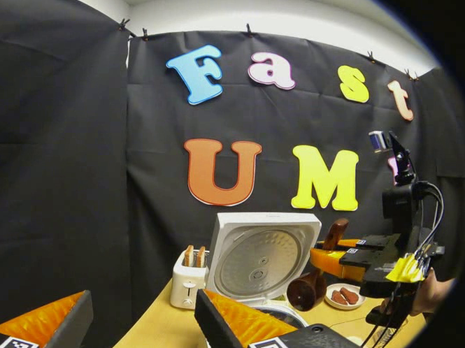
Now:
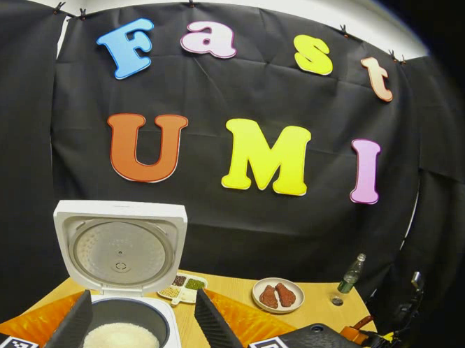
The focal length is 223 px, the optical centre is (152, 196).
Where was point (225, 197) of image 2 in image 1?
hidden
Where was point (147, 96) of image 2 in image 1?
[221, 123]
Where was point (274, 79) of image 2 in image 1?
[327, 108]
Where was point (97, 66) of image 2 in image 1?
[168, 90]
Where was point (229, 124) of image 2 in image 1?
[295, 151]
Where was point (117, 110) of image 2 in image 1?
[193, 135]
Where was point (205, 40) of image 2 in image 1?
[269, 72]
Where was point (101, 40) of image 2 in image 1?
[170, 64]
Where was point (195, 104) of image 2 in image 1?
[265, 132]
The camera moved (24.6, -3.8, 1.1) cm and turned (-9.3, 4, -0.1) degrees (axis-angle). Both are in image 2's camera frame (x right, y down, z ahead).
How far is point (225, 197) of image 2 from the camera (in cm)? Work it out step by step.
Match in image 1: hidden, so can't triangulate
Depth: about 78.7 cm
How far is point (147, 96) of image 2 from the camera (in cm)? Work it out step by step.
Match in image 1: (221, 123)
Lens distortion: too large to triangulate
Depth: about 77.0 cm
